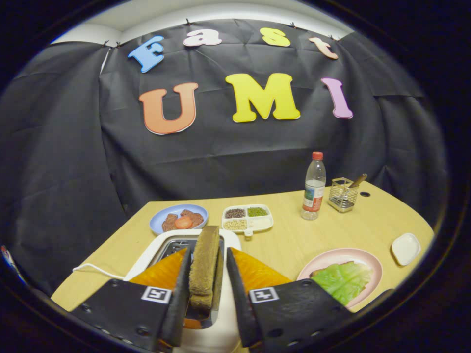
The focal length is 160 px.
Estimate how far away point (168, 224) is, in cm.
48.7
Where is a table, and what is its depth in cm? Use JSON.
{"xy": [299, 235], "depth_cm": 36.7}
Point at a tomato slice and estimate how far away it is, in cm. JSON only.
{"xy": [183, 222], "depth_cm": 48.7}
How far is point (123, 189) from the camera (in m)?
0.803
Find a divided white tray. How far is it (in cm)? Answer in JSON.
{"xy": [262, 223], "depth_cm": 44.0}
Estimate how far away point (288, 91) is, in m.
0.647
